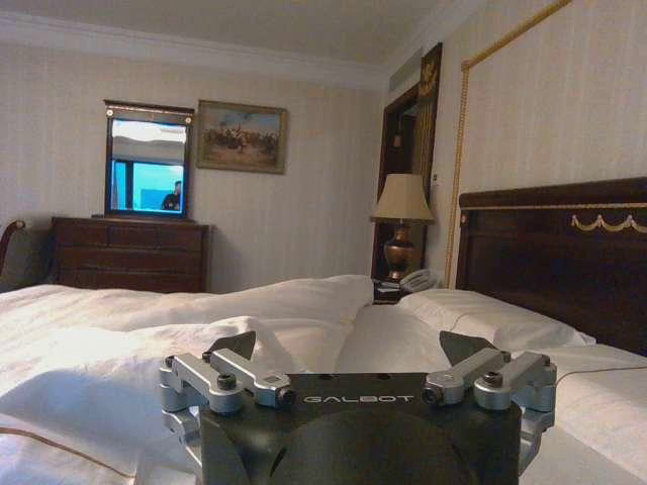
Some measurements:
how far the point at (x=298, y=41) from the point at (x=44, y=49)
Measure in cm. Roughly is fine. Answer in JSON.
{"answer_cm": 209}
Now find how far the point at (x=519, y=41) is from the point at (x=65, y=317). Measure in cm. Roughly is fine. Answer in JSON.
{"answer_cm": 223}
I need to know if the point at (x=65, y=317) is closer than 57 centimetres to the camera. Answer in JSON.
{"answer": false}
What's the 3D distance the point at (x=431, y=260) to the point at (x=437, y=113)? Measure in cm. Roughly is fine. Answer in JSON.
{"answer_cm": 100}
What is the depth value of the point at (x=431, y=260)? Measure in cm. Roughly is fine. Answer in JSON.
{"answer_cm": 269}
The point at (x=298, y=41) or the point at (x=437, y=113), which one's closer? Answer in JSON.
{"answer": "point at (x=437, y=113)"}
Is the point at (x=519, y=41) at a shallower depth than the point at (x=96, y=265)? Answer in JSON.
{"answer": true}
